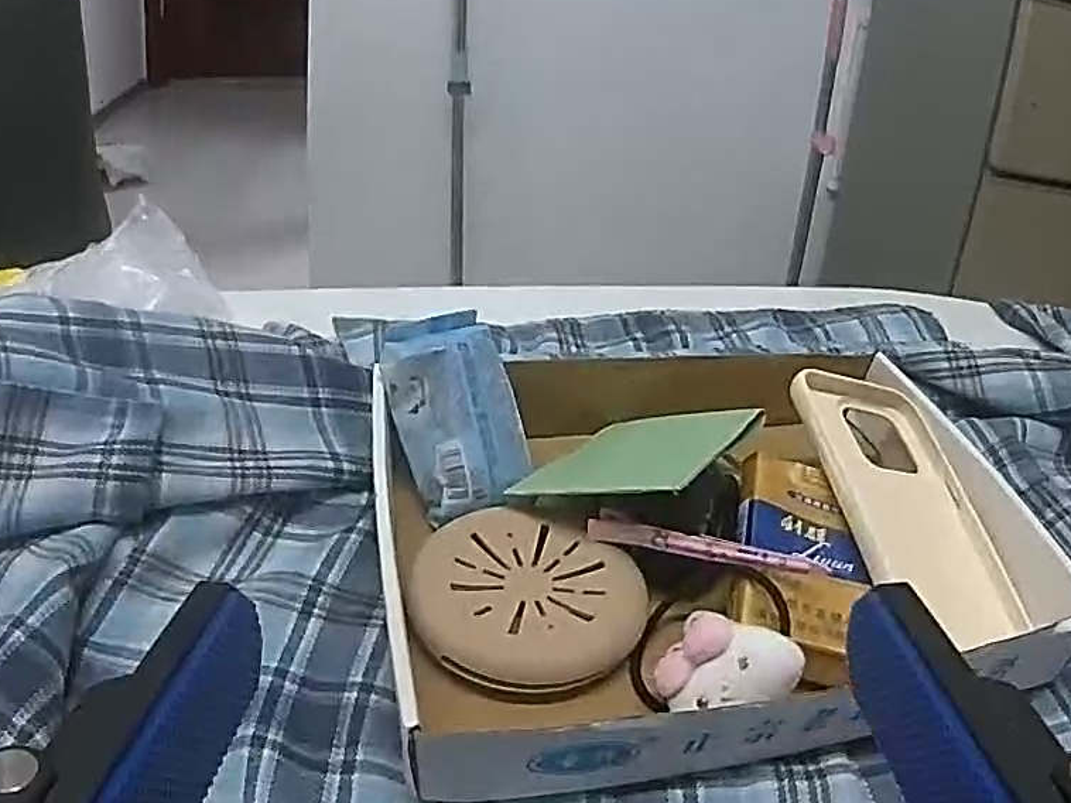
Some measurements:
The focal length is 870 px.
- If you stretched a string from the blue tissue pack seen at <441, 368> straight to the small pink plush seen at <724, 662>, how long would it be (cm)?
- about 14.8 cm
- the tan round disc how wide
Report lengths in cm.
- about 7.8 cm
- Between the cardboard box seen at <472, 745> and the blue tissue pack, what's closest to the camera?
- the cardboard box
